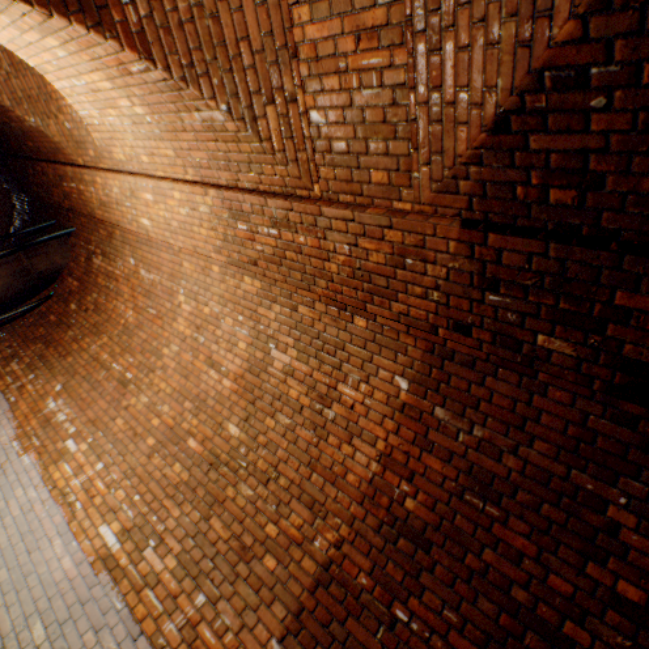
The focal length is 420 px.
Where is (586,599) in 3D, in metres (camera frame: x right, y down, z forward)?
(1.53, 1.60, 2.42)

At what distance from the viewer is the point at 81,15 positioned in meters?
2.79

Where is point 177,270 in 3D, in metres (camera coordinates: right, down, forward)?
(-1.93, -0.72, 5.56)

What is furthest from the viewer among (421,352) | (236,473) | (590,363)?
(236,473)

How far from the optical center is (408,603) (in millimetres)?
2942

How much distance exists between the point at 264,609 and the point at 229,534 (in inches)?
28.7

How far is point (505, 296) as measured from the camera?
231cm

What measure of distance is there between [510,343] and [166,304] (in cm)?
470

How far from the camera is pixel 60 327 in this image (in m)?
7.49

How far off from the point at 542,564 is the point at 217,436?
3.17m

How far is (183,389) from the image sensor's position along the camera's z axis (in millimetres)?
5147

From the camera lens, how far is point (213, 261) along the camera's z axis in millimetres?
4860

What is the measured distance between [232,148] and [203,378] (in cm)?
271

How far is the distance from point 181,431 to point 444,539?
311cm

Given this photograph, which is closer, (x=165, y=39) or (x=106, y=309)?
(x=165, y=39)

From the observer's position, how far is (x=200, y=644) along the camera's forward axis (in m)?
3.23

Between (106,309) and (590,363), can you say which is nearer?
(590,363)

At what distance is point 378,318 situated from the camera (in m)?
3.32

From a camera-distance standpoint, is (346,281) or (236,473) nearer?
(346,281)

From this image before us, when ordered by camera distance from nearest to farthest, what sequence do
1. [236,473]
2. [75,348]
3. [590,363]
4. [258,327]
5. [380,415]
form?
1. [590,363]
2. [380,415]
3. [236,473]
4. [258,327]
5. [75,348]

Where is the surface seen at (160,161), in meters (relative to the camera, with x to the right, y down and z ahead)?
(-1.75, -1.74, 4.50)

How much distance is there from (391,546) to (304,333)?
1.93m

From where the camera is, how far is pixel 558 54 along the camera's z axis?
4.72 feet
